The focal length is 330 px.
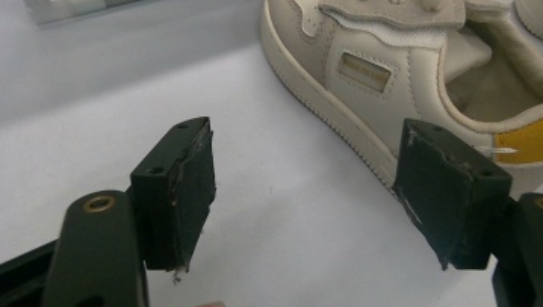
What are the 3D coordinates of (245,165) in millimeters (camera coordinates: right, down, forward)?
(-12, 5, 150)

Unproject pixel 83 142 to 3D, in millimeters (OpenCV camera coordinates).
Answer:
(-82, -5, 147)

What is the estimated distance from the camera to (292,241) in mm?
136

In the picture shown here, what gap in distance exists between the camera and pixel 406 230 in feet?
0.471

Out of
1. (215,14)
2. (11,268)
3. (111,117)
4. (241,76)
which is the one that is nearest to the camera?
(11,268)

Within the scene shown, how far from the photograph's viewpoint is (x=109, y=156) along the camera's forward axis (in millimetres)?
145

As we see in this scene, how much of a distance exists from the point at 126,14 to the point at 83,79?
0.050 metres

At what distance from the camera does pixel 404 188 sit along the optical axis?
0.313 feet

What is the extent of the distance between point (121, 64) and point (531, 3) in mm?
276

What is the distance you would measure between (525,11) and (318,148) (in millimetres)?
203

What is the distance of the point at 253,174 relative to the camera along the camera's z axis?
0.489 ft

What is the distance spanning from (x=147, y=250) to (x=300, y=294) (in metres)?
0.071

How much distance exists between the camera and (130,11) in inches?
7.43

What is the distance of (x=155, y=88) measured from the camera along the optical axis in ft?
0.542

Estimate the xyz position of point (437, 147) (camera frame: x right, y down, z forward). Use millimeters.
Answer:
(42, -2, 81)

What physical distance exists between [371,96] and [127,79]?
0.118 meters

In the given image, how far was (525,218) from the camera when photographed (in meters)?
0.064

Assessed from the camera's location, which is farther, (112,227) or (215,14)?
(215,14)

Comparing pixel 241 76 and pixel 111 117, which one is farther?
pixel 241 76

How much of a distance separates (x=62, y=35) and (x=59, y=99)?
0.138 ft

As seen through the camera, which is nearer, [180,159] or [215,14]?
[180,159]

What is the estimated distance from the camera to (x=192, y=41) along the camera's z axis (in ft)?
0.600

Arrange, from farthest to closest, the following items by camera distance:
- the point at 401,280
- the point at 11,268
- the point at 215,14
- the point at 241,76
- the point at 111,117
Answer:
the point at 215,14 > the point at 241,76 > the point at 111,117 > the point at 401,280 > the point at 11,268
